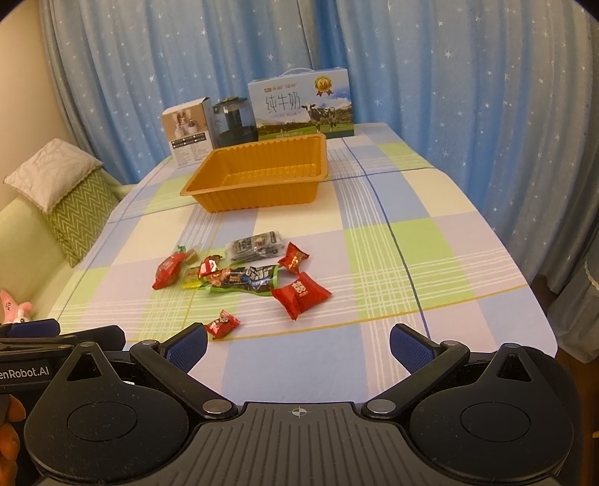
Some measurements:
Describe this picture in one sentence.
A robot gripper with dark blue pads faces a table with a checked cloth, where wrapped snacks lie in front of an empty orange basket and some boxes, with blue curtains behind.
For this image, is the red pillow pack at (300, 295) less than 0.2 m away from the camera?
No
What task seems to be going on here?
Probably putting snacks into a basket
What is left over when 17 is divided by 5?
The remainder is 2.
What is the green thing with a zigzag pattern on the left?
A cushion
